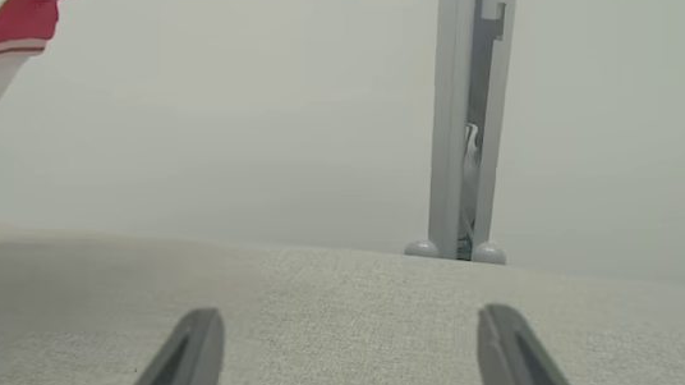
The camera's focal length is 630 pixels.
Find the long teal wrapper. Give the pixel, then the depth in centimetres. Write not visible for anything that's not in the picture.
not visible
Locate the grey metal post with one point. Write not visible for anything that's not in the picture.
(460, 12)
